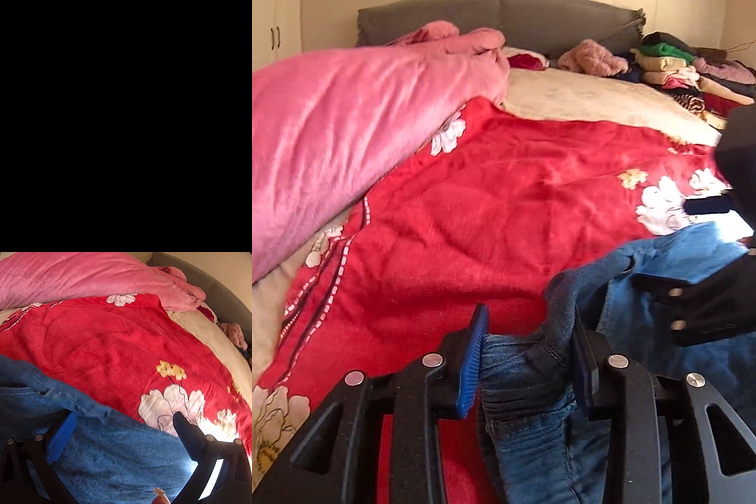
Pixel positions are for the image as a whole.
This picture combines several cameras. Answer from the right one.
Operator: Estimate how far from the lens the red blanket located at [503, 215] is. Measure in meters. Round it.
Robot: Maybe 0.23 meters.
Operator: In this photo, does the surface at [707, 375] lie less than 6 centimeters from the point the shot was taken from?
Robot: nope
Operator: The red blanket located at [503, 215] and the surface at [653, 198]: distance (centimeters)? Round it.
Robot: I get 18 centimeters.
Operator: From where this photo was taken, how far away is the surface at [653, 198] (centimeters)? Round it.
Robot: 27 centimeters.
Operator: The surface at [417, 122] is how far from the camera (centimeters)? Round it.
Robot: The surface at [417, 122] sits about 33 centimeters away.
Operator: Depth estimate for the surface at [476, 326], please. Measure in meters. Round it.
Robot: Roughly 0.10 meters from the viewpoint.
